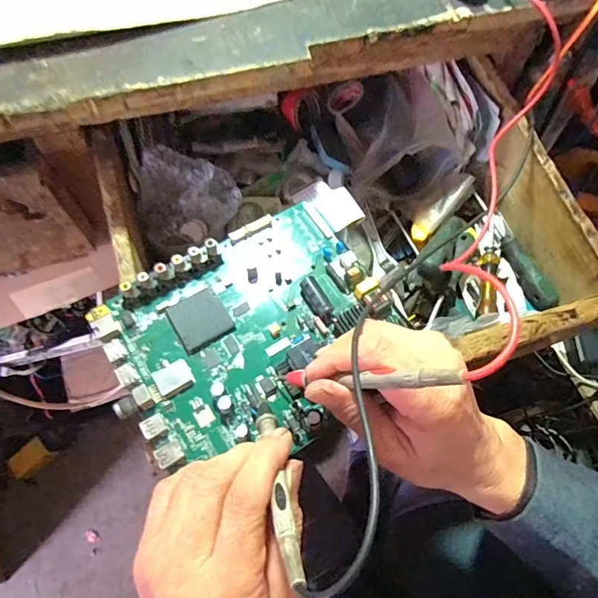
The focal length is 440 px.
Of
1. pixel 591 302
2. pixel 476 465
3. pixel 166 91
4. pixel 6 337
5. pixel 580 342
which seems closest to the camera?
pixel 476 465

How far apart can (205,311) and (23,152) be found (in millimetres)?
217

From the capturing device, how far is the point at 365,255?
1.486ft

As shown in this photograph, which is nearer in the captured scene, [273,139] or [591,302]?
[591,302]

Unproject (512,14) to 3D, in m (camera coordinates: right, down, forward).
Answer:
(0.174, -0.232, 0.356)

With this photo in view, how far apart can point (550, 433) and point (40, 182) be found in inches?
33.52

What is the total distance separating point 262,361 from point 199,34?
0.817 ft

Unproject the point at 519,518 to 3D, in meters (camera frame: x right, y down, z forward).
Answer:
(0.136, 0.136, 0.268)

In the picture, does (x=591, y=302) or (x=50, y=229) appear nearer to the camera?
(x=591, y=302)

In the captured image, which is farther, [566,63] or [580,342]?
[580,342]

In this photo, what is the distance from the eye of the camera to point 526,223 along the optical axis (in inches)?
17.24

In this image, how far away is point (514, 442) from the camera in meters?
0.29

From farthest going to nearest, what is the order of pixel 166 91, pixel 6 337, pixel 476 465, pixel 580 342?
pixel 6 337 > pixel 580 342 > pixel 166 91 > pixel 476 465

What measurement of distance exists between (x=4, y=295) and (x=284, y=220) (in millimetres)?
566

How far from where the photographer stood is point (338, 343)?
0.26 metres

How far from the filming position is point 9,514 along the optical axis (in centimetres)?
89.1

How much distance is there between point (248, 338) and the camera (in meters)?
0.32

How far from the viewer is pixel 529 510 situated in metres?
0.27

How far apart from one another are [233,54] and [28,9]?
167 millimetres

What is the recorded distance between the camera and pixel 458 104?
1.425ft

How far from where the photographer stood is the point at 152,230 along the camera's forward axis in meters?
0.42

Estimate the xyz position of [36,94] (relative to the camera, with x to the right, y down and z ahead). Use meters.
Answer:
(-0.180, -0.140, 0.300)

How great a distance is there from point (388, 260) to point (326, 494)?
24.8 cm
